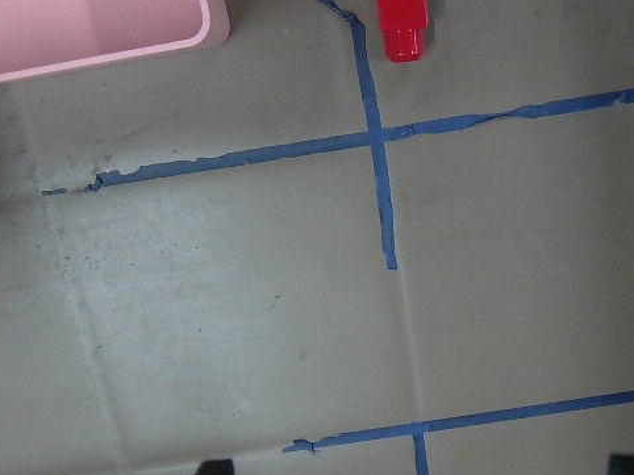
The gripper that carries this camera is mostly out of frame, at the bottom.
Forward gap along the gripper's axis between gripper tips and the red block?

26.3cm

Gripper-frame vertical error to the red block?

up by 18.5cm

